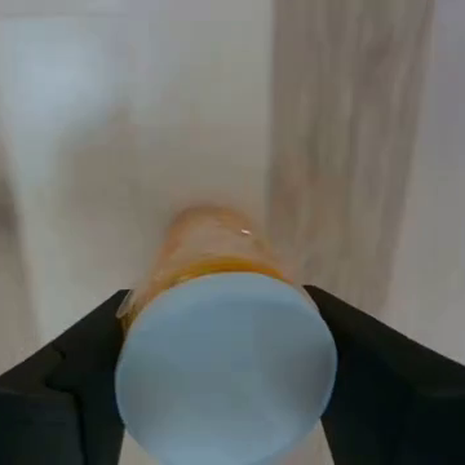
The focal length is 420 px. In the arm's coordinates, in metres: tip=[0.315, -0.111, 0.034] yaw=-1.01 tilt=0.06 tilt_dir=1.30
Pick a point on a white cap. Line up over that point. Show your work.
White cap: at (142, 339)
Where the gripper would land: (212, 309)
Error right in the image ≈ -0.015 m
Error up in the image ≈ 0.010 m (measured parallel to the ground, though from here the point appears below the landing spot)
Image right, in the arm's axes = (cos(yaw), sin(yaw)) = (cos(-1.01), sin(-1.01)) = (0.532, -0.847)
Image up, in the arm's axes = (-sin(yaw), cos(yaw)) = (0.847, 0.532)
Move = error right × image right + error up × image up = -0.015 × (0.532, -0.847) + 0.010 × (0.847, 0.532) = (0.000, 0.018) m
Target = tip + move = (0.315, -0.111) + (0.000, 0.018) = (0.315, -0.093) m
Distance to move = √(0.000² + 0.018²) = 0.018 m
Already lined up (within 0.02 m)? 0.018 < 0.02, so yes
